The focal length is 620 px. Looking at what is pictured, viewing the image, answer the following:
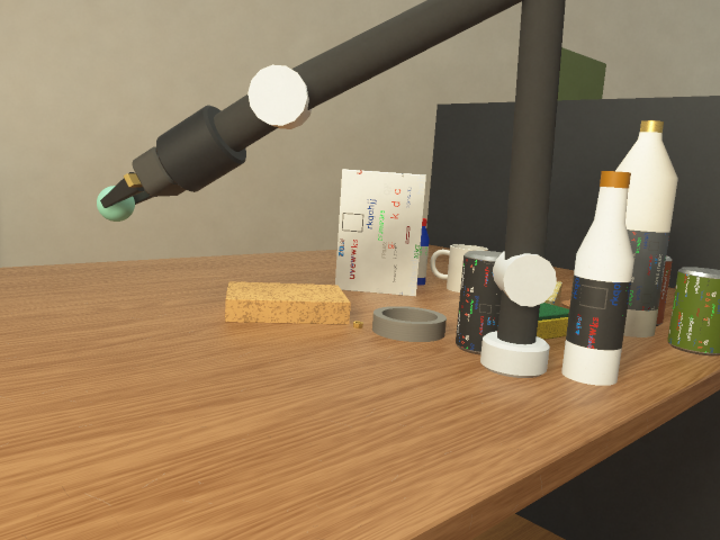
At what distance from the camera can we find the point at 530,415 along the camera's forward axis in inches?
22.68

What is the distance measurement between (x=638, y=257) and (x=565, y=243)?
0.682m

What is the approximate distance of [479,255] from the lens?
0.745 meters

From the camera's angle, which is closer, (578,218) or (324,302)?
(324,302)

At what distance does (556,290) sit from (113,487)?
79.3 centimetres

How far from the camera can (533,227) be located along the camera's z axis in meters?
0.668

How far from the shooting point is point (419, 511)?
0.401 m

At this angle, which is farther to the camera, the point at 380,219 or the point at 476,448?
the point at 380,219

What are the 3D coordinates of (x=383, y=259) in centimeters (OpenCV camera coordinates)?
(4.0, -1.9, 108.3)

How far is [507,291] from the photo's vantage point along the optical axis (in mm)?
670

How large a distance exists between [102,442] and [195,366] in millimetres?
187

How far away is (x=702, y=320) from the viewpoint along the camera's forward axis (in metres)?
0.820

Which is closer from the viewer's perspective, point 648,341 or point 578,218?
point 648,341

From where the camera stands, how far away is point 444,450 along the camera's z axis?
0.492 m

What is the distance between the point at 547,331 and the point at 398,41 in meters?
0.447

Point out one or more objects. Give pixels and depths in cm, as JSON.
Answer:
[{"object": "box", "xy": [286, 304], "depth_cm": 84.2}, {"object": "bottle", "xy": [601, 289], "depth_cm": 66.0}]

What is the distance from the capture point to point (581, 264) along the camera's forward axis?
2.215 feet

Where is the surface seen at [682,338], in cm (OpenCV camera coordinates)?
(43.8, 9.2, 83.9)
